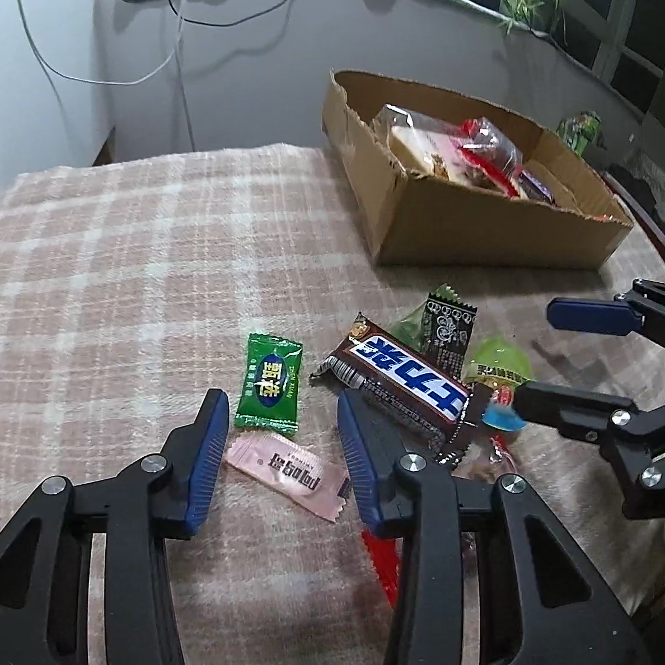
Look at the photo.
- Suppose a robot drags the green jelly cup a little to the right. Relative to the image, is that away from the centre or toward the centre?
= away from the centre
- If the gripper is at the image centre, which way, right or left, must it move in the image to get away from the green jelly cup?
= left
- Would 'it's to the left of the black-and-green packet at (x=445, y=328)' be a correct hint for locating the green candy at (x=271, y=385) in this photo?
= yes
